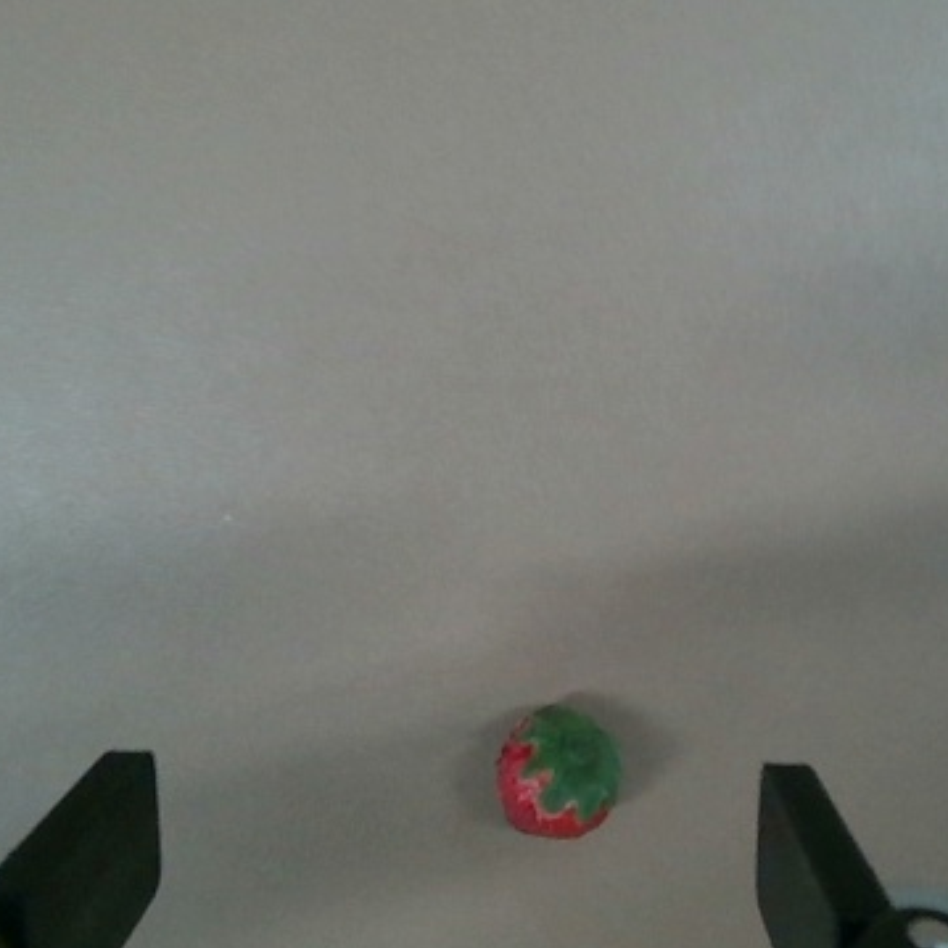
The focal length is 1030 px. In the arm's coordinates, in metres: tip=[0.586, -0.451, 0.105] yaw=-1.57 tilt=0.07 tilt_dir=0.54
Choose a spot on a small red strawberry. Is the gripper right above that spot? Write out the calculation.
Small red strawberry: pixel (563, 769)
Where the gripper would land: (499, 653)
Gap right in the image ≈ 0.017 m
Gap up in the image ≈ -0.023 m
Image right, in the arm's axes = (cos(yaw), sin(yaw)) = (cos(-1.57), sin(-1.57)) = (0.001, -1.000)
Image up, in the arm's axes = (-sin(yaw), cos(yaw)) = (1.000, 0.001)
Move = gap right · image right + gap up · image up = 0.017 · (0.001, -1.000) + (-0.023) · (1.000, 0.001) = (-0.023, -0.017) m
Target = tip + move = (0.586, -0.451) + (-0.023, -0.017) = (0.563, -0.468) m
Distance to move = √((-0.023)² + (-0.017)²) = 0.029 m
Lined up (within 0.02 m)? 0.029 ≥ 0.02, so no
